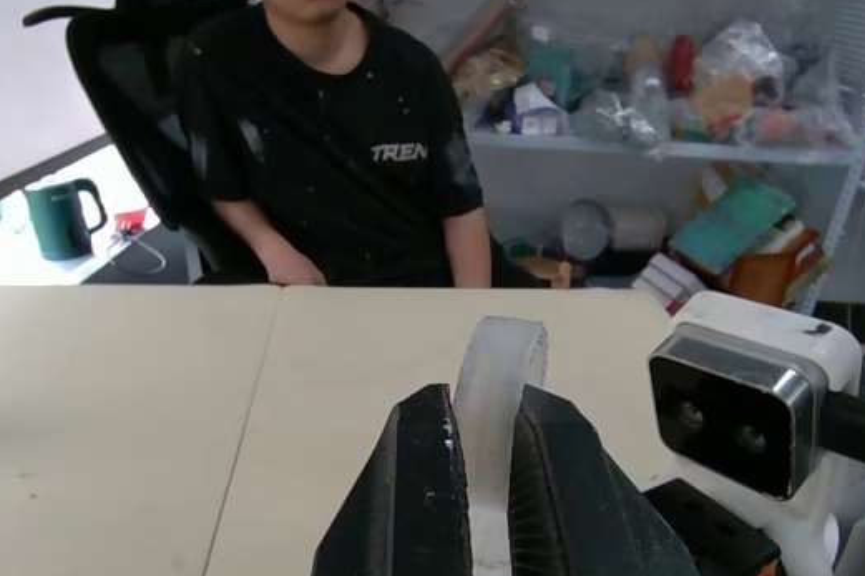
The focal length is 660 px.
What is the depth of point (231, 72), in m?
0.881
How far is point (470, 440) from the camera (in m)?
0.095
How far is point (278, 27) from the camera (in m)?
0.856
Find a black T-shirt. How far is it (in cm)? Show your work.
Position in the image: (337, 136)
Edge pixels: (191, 148), (465, 143)
Size in pixels = sqrt((465 - 191)^2 + (148 - 143)^2) = 274 px
Real size: about 38.7 cm
Distance from the camera = focal length * real size / size in pixels = 660 * 38.7 / 274 = 93.2 cm
